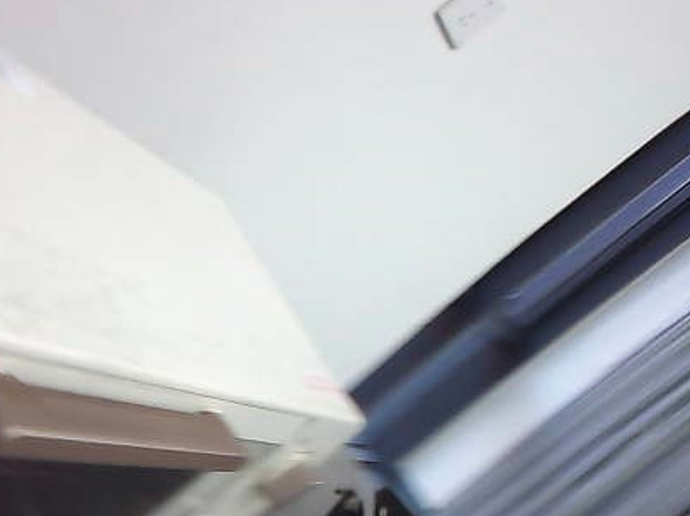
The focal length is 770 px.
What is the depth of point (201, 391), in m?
0.328
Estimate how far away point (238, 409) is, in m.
0.364
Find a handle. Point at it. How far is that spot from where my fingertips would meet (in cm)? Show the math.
Where the fingertips would meet: at (375, 513), depth ~ 12.3 cm
Handle: at (94, 425), depth ~ 26.6 cm
Forward = object depth - fingertip depth = 26.6 - 12.3 = 14.3 cm
Right of the fingertips ~ -9.6 cm
Down from the fingertips ~ 0.4 cm
Total distance = sqrt(forward**2 + right**2 + down**2) = sqrt(14.3**2 + (-9.6)**2 + 0.4**2) = 17.2 cm
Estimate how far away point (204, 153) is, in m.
0.949
